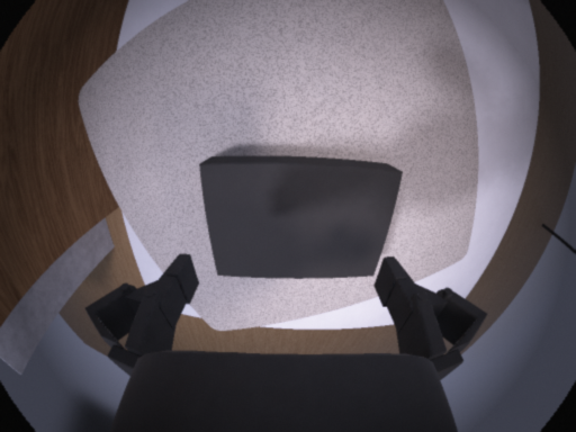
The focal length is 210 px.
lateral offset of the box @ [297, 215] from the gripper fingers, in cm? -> right by 0.7
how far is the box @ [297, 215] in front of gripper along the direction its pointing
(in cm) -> 5.4
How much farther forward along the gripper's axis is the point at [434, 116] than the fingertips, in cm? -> 8.3
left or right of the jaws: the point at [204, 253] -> left
